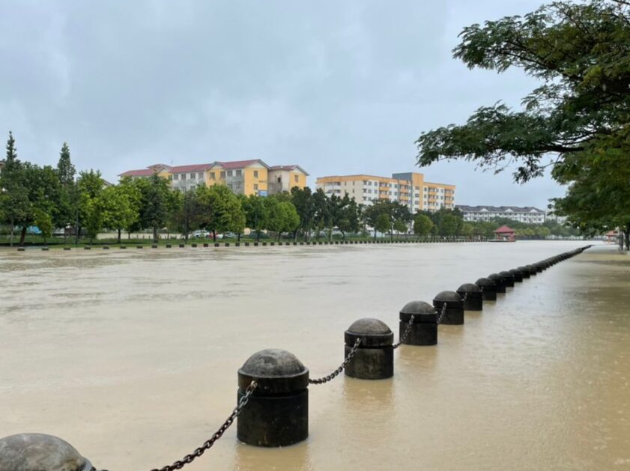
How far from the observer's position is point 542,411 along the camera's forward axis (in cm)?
523

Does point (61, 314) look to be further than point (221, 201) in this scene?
No

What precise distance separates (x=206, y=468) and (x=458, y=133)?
40.0ft

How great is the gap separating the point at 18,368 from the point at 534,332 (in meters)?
7.57

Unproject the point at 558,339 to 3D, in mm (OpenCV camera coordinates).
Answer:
(3756, 1608, 9057)

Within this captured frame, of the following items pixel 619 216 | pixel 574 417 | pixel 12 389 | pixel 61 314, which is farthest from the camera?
pixel 619 216

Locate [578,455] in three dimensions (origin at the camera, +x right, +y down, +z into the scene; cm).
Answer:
(190, 158, 418)

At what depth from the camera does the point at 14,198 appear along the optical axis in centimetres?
5025

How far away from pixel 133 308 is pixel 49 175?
48.1 metres

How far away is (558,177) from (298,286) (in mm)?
8191

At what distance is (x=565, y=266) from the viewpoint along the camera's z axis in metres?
31.0

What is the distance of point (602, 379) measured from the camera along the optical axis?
6.46m

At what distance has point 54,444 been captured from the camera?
2.61 meters

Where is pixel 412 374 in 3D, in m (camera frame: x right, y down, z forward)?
(1.12, 1.60, 6.79)

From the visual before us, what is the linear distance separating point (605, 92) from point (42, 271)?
20.8 m

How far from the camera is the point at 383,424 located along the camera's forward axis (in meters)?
4.93

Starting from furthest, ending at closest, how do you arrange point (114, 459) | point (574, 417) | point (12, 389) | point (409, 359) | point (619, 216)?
point (619, 216) > point (409, 359) > point (12, 389) > point (574, 417) > point (114, 459)

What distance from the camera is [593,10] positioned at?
40.1 ft

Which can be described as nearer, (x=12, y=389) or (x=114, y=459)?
(x=114, y=459)

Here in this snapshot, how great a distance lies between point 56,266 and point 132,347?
20.5 m

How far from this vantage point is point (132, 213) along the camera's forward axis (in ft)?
201

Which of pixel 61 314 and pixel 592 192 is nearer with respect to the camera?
pixel 61 314

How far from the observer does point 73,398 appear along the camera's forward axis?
570cm
